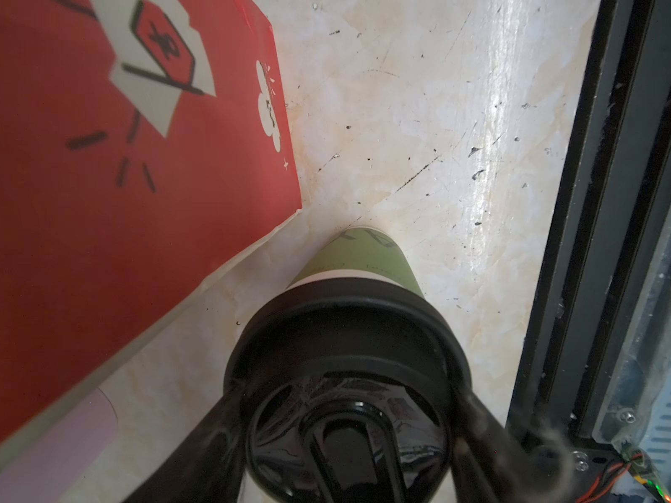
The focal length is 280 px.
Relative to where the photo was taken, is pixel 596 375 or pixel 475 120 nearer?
pixel 475 120

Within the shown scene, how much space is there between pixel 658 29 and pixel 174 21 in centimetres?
23.4

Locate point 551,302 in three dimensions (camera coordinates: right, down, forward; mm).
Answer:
(157, 35, 201)

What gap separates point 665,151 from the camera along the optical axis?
0.522 feet

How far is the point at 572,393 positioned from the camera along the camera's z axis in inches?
8.88

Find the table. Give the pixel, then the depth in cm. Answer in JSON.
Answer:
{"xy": [417, 130], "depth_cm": 17.5}

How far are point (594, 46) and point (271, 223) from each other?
0.201 m

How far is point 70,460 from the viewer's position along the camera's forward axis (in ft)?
0.867

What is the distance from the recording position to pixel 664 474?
235 mm

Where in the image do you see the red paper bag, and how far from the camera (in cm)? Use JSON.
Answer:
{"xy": [112, 226], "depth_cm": 5.4}

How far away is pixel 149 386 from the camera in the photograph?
28.3cm

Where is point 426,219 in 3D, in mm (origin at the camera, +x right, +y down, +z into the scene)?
(64, -21, 193)

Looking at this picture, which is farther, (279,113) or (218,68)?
(279,113)

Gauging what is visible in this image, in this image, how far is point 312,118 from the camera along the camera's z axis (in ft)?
0.594

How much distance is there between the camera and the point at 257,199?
0.120 meters

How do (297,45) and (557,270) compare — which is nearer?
(297,45)

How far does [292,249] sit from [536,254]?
0.568 feet

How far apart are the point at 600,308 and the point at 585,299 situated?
0.044ft

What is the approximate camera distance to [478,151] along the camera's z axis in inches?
6.86
